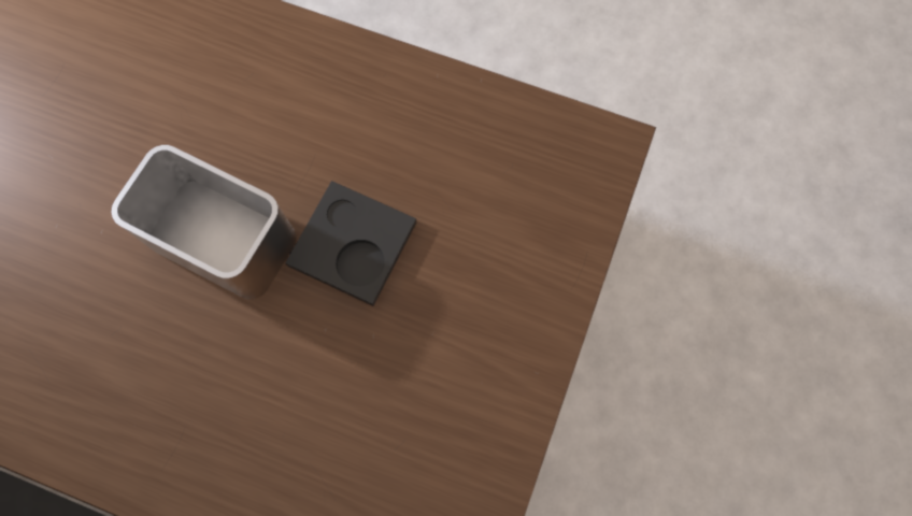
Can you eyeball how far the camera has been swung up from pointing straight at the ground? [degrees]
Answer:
about 17 deg
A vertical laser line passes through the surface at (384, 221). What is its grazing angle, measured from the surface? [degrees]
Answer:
about 90 deg
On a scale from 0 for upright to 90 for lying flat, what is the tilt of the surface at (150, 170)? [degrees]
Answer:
about 1 deg
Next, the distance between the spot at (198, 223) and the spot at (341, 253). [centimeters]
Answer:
about 15.7 cm
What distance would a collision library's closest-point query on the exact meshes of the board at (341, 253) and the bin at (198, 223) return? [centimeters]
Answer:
about 0.5 cm
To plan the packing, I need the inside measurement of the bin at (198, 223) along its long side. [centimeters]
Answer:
about 13.6 cm
